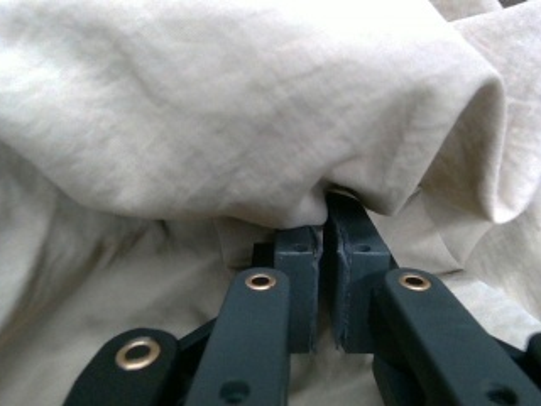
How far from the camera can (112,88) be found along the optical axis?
0.268 feet

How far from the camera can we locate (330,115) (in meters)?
0.086

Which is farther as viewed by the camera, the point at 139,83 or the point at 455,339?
the point at 139,83

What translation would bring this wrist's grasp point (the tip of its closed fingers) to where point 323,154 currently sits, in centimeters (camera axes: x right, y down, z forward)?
(0.0, -1.9, -2.7)

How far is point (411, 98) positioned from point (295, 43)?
2.9 cm

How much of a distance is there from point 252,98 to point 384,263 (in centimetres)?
4.7

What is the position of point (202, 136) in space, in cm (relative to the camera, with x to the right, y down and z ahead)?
(-1.5, -1.5, 8.2)

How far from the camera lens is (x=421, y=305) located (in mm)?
66

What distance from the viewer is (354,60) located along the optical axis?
0.100 m

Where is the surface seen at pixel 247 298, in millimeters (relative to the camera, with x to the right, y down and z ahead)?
(-4, 18, 69)

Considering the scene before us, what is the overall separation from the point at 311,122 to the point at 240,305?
0.140 feet

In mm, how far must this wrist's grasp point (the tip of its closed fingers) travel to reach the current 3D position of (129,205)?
53

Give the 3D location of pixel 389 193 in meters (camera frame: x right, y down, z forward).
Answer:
(0.032, -0.002, 0.097)

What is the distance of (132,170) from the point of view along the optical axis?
0.275 ft

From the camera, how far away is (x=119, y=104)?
0.082 meters

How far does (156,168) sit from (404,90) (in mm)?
59

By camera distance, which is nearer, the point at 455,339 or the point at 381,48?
the point at 455,339

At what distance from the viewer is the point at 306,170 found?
8.7 centimetres

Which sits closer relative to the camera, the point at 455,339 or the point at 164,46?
the point at 455,339

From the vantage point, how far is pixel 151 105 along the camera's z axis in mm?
82

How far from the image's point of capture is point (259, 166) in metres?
0.085

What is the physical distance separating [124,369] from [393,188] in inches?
2.88

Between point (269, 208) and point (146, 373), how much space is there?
0.046 meters
